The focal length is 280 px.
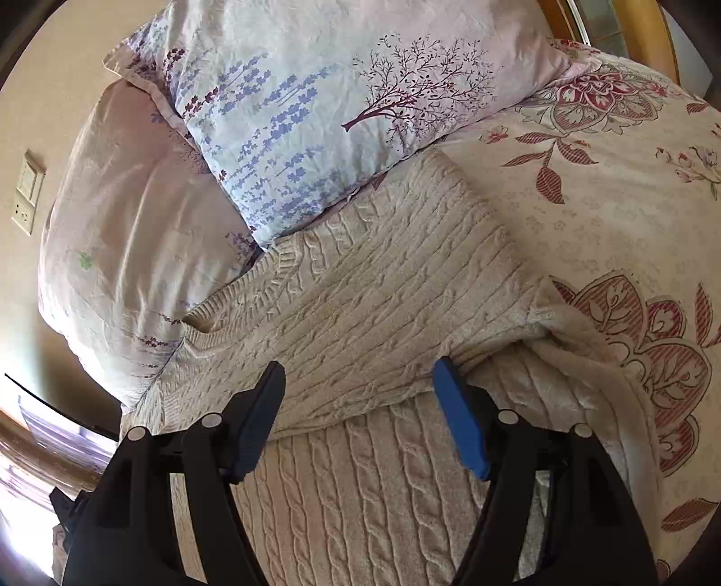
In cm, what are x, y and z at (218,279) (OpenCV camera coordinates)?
(-16.8, -1.6, 30.0)

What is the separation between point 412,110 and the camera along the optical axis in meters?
0.186

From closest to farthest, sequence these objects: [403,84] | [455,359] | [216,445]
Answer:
1. [216,445]
2. [455,359]
3. [403,84]

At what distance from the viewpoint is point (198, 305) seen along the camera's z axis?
310 mm

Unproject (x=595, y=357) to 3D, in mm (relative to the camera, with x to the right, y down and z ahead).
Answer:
(91, 25, 77)

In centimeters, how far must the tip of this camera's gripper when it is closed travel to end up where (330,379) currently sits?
3.6

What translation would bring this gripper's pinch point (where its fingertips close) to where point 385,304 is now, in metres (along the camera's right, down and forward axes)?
(0.013, -0.030, 0.031)

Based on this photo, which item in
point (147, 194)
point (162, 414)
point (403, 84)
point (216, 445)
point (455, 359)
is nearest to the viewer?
point (216, 445)

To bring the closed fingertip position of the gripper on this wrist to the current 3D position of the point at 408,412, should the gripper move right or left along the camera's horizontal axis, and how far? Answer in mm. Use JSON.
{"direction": "right", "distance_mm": 21}

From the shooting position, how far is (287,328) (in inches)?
8.18

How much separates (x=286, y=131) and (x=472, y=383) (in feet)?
0.747

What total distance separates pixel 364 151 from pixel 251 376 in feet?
0.683

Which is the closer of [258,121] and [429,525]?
[429,525]

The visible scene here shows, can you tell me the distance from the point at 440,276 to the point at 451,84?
0.163 meters

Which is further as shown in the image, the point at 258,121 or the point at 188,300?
the point at 188,300

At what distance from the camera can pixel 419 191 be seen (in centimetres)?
17.9

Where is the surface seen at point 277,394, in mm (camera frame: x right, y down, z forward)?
(-33, 41, 103)

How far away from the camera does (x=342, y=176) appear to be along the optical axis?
8.97 inches

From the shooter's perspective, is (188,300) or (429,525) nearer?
(429,525)

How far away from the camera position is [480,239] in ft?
0.423

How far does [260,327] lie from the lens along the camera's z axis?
234 mm

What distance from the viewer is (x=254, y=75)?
0.580 feet

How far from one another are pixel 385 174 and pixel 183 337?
34.2 centimetres

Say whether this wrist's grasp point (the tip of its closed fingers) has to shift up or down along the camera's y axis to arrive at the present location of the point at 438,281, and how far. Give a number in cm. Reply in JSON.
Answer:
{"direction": "up", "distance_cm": 4.2}

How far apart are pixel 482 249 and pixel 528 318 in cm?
4.4

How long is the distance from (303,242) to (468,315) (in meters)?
0.175

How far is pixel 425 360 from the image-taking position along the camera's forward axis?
12.5 centimetres
